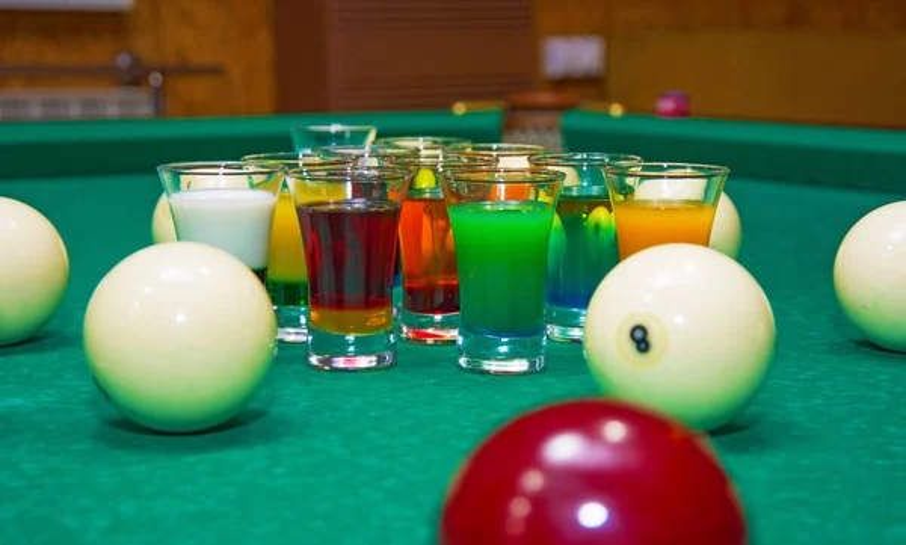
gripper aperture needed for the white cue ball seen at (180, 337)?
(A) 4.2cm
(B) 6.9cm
B
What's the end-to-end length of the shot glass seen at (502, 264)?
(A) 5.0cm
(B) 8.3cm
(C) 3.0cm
B
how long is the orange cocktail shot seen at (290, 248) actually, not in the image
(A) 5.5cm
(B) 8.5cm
B
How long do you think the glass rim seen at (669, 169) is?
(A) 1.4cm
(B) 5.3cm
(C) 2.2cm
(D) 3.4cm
B
